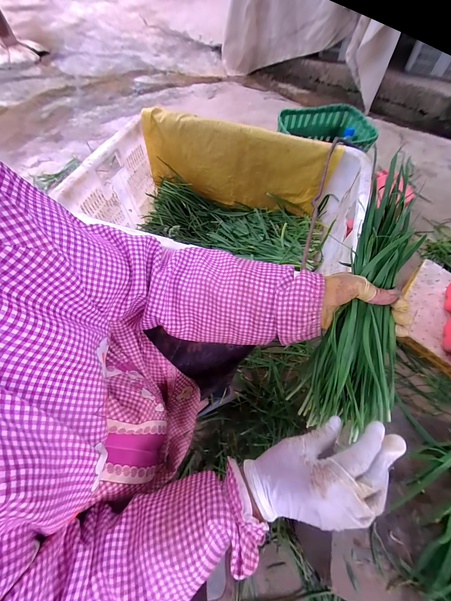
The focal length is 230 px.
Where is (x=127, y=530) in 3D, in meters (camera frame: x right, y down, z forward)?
(-0.105, 0.246, 0.248)

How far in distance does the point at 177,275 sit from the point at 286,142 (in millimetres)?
549

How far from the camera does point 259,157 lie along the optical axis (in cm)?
68.7

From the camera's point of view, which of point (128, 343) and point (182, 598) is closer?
point (182, 598)

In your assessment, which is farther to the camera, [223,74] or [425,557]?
[223,74]

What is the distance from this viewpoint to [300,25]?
1.589m

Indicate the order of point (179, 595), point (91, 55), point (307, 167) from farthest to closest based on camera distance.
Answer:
point (91, 55)
point (307, 167)
point (179, 595)

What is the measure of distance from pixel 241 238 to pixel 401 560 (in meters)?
0.746

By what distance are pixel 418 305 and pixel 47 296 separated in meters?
0.931

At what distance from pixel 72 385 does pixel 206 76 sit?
2246 millimetres

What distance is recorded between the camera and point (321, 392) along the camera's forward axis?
31.3 cm

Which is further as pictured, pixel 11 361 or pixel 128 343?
pixel 128 343

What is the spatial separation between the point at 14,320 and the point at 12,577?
7.61 inches

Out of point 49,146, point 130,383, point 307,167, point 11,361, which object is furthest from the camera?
point 49,146

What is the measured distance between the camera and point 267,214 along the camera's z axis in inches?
32.06

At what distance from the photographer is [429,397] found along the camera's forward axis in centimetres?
64.8

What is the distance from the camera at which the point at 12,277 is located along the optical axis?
17.7 cm

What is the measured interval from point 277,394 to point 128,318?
1.552 feet

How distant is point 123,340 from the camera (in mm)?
374

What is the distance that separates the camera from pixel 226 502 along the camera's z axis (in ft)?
0.773

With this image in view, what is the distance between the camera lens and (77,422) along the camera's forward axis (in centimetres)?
22.2

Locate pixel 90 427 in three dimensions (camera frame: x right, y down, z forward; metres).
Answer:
(-0.135, 0.127, 0.233)

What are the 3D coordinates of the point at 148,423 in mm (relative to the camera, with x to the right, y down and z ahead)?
(-104, 166, 313)
